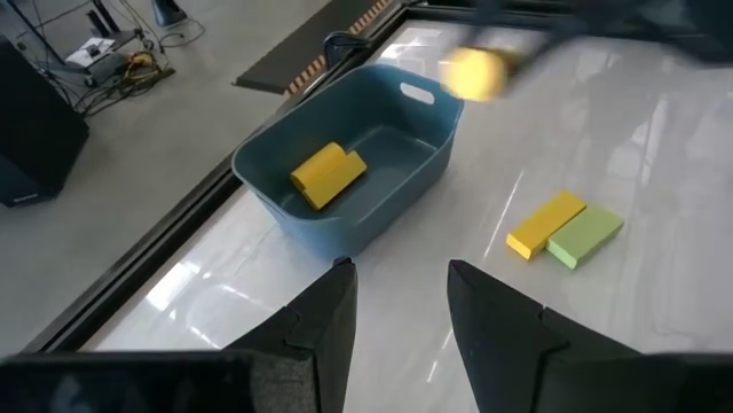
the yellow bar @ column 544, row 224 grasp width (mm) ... 25
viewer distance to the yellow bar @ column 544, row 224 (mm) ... 328
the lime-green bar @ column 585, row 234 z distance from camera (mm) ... 316
